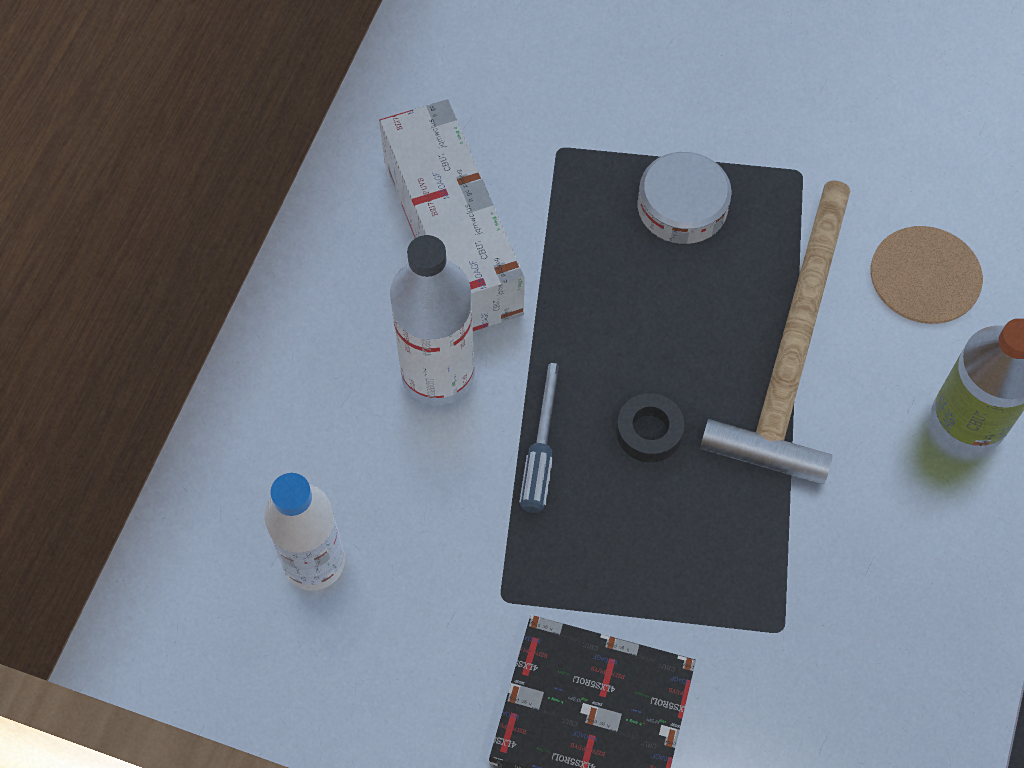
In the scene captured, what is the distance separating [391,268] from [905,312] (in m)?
0.47

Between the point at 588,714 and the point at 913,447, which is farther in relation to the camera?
the point at 913,447

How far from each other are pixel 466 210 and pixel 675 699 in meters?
0.46

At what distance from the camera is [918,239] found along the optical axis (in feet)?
4.70

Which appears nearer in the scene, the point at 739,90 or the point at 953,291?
the point at 953,291

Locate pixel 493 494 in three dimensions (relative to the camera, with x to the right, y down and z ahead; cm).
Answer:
(-1.6, 9.5, 132.3)

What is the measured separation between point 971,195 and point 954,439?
265 millimetres

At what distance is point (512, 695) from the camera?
1.22 metres

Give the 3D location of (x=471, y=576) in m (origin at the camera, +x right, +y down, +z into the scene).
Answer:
(-0.034, 0.162, 1.290)

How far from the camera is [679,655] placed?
48.68 inches

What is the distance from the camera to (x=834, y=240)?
55.59 inches

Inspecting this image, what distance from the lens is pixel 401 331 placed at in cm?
125.9

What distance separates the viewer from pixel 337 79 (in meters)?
2.01

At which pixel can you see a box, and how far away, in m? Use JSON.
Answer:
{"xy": [590, 702], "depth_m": 1.219}

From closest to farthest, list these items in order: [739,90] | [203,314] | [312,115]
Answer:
[739,90] < [203,314] < [312,115]

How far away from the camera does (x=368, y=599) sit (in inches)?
50.43

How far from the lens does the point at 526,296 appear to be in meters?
1.41

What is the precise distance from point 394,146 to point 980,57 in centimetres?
59.9
